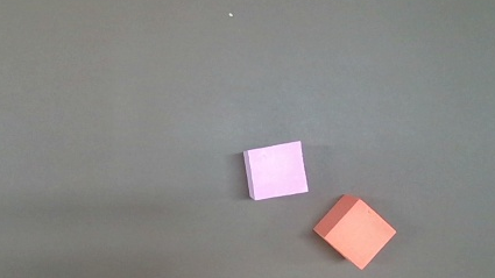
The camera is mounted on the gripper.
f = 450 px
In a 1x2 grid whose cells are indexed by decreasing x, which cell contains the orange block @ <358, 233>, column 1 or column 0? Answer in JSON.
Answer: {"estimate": "column 0"}
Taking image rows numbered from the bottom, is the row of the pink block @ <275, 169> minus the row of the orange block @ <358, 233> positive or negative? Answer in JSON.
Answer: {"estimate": "positive"}
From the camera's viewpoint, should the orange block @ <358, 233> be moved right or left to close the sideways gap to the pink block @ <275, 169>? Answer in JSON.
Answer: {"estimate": "left"}
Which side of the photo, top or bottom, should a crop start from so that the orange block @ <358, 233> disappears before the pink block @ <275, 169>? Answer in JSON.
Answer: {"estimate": "bottom"}
